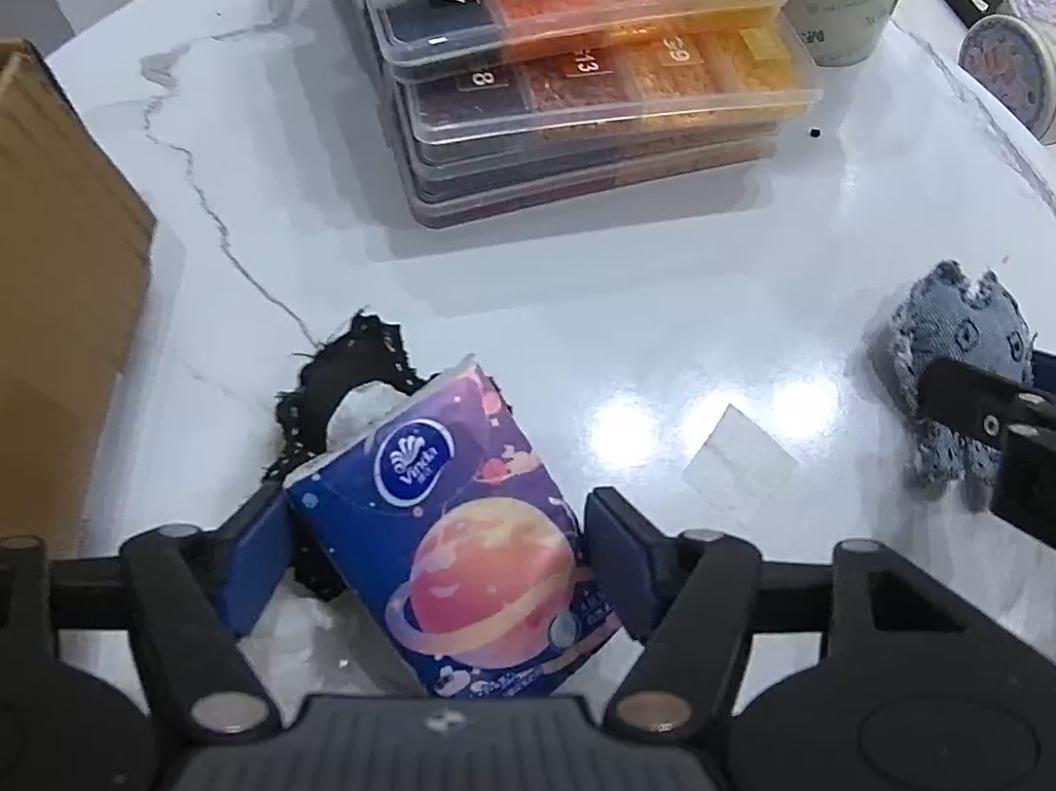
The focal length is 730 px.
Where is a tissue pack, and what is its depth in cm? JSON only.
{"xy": [442, 519], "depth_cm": 15.0}
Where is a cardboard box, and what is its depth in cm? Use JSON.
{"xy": [15, 312], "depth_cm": 14.2}
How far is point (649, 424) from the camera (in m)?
0.196
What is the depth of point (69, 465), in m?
0.163
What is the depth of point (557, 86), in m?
0.196
